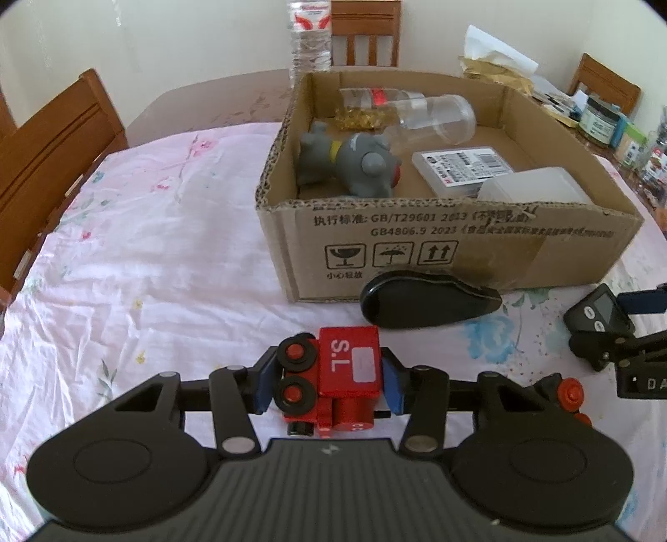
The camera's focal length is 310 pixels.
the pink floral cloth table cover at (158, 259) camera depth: 21cm
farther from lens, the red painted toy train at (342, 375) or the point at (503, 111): The point at (503, 111)
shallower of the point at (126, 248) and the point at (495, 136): The point at (126, 248)
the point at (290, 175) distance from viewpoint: 19cm
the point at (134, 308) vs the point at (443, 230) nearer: The point at (443, 230)
